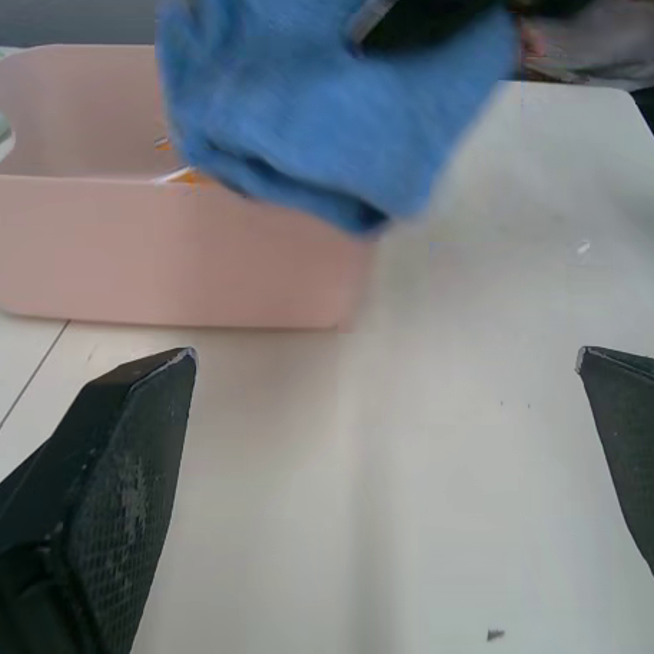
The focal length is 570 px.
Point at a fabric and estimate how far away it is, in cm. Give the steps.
Pixel: (316, 128)
Edges: (158, 25), (461, 133)
Apparent size = √((461 − 158)² + (133 − 25)²) = 322 px
Actual size ≈ 9.5 cm
Depth = focal length × actual size ÷ apparent size = 570 × 9.5 ÷ 322 = 16.8 cm
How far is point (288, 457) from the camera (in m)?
0.266
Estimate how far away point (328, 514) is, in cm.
24.5
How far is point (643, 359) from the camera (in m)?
0.086
